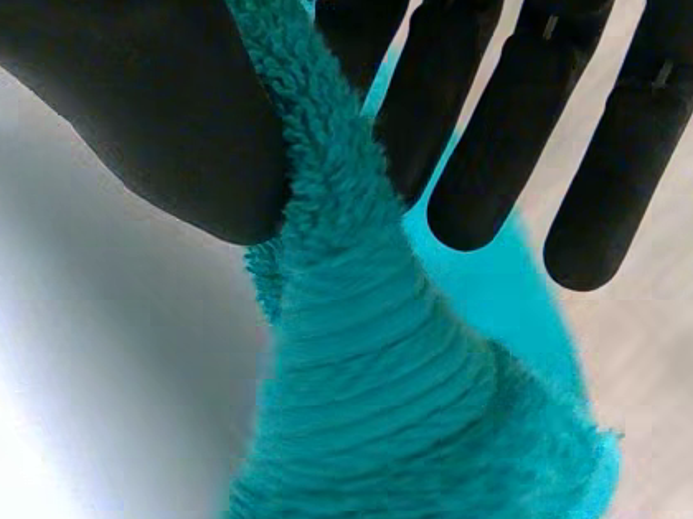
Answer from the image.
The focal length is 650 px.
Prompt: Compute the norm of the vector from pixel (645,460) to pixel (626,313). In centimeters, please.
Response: Roughly 12.0 cm.

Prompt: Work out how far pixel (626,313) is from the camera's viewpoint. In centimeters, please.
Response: It's 51.5 cm away.

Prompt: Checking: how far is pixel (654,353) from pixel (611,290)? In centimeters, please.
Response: ~6.0 cm

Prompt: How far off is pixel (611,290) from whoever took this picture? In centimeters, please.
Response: 52.1 cm or so.

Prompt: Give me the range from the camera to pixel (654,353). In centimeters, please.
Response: Approximately 50.5 cm.

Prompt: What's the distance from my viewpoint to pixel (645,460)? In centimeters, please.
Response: The depth is 50.9 cm.

